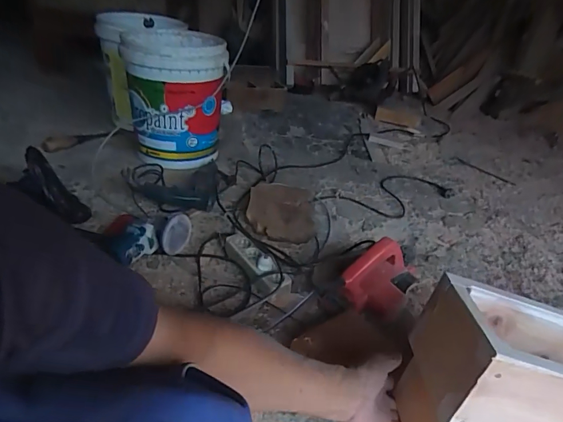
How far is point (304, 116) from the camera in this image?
180.9cm

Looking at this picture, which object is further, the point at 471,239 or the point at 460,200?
the point at 460,200

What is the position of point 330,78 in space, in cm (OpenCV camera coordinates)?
(25.9, -70.5, 209.2)

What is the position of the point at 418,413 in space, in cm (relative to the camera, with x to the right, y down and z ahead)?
(18.8, 27.8, 54.2)

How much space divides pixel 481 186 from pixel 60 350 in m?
1.491

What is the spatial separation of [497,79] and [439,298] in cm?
206.3

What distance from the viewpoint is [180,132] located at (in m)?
1.166

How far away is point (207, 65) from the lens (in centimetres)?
107.3

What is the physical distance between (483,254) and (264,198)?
631 millimetres

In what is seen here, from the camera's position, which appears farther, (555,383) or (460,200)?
(460,200)

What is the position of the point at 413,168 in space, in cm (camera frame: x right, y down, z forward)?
(49.7, -16.1, 148.8)

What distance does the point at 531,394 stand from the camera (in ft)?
1.266

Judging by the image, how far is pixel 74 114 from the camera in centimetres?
200.2

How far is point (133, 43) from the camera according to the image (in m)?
1.039

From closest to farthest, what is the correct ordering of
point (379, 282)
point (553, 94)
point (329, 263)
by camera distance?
point (379, 282)
point (329, 263)
point (553, 94)

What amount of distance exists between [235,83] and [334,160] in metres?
0.585

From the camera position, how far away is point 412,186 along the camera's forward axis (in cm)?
137.6

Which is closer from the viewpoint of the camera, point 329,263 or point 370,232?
point 329,263

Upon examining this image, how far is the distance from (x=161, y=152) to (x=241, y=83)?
655 millimetres

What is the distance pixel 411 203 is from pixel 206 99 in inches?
28.16

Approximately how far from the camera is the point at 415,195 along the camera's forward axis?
4.327 ft

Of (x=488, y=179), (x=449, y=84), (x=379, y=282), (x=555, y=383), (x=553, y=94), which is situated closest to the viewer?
(x=555, y=383)

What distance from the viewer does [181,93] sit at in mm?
1099
